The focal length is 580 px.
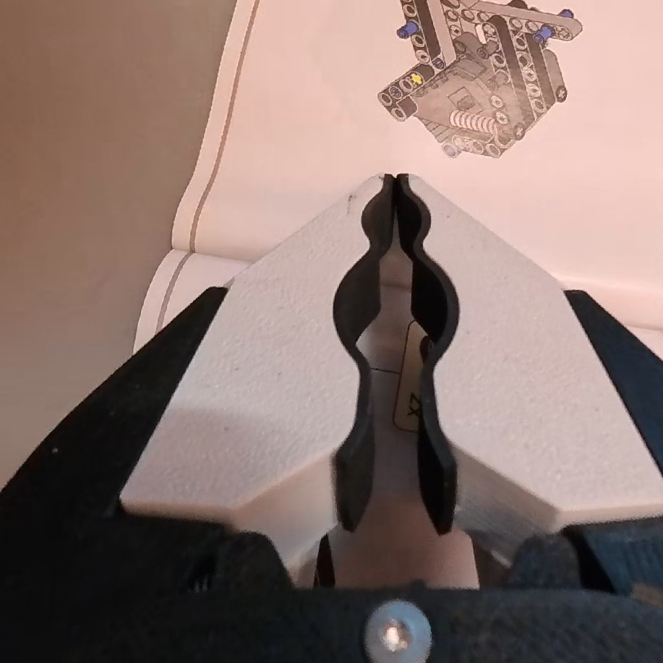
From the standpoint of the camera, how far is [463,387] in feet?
0.257

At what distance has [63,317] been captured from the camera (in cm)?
15.3

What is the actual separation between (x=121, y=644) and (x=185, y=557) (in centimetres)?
1.0

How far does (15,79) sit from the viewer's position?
0.161 meters

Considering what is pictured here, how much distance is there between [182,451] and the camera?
75 mm

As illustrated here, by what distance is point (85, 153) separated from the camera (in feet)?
0.516

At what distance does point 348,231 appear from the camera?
0.351ft

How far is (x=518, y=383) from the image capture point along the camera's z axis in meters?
0.078

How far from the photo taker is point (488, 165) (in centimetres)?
14.8

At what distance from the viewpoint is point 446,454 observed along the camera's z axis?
7.3cm

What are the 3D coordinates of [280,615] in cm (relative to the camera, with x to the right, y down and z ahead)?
(-0.4, 2.4, 5.7)

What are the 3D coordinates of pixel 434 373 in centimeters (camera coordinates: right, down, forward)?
(1.5, 0.5, 8.1)

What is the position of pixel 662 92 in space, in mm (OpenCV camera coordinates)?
(95, -68, 147)
